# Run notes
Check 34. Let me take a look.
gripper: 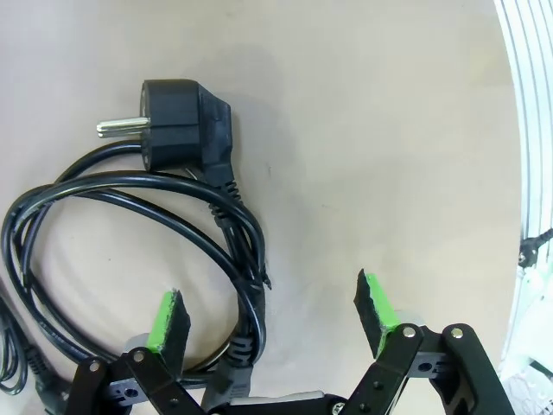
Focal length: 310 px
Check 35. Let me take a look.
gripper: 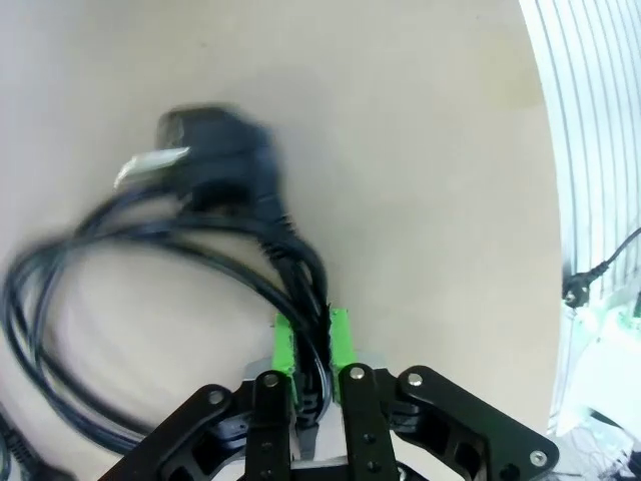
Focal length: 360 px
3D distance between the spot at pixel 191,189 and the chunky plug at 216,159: 15 mm
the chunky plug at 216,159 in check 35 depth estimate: 128 mm
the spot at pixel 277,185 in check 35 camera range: 138 mm
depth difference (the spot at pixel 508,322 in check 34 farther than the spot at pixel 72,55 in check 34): 74 mm
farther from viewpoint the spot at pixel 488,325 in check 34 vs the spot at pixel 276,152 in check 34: the spot at pixel 488,325 in check 34
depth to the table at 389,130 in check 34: 146 mm
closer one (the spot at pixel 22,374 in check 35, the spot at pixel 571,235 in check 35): the spot at pixel 22,374 in check 35
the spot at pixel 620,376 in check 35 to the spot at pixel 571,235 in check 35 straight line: 208 mm
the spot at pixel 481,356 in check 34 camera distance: 77 mm
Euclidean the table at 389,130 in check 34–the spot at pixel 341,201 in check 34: 43 mm
